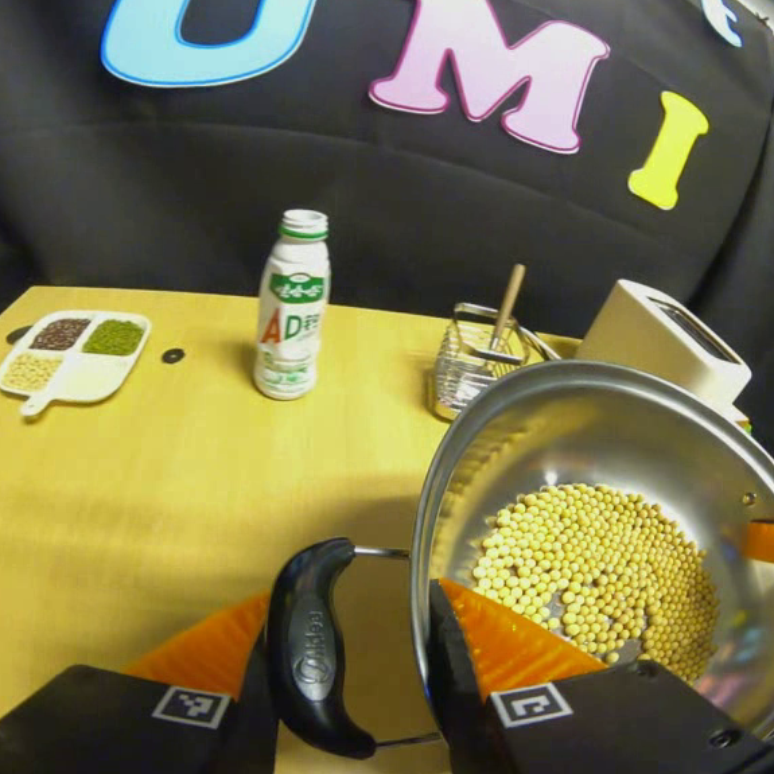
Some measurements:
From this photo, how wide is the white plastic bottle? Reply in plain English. The white plastic bottle measures 60 mm across.
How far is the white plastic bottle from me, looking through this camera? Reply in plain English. The white plastic bottle sits 343 mm from the camera.
